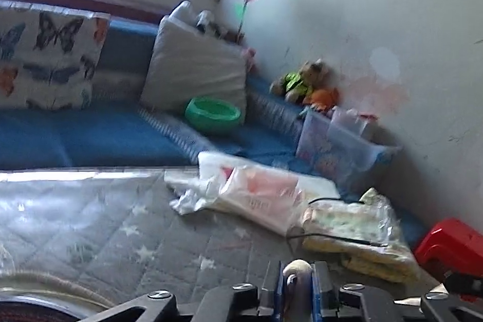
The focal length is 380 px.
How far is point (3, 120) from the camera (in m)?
1.081
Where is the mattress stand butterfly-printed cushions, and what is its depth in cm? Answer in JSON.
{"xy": [37, 54], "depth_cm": 125.7}
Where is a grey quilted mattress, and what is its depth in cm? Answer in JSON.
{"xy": [37, 222], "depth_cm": 35.5}
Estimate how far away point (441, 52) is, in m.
1.606
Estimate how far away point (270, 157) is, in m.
1.697
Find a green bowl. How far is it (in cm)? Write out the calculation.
Position in the image: (213, 113)
Endpoints: (187, 105), (235, 127)
Size in the image = √((235 − 187)² + (127 − 105)²) = 53 px
Physical size ≈ 24.6 cm
Distance = focal length × physical size / size in the image = 380 × 24.6 / 53 = 176.4 cm
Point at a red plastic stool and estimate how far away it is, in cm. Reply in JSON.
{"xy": [456, 246], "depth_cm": 130.7}
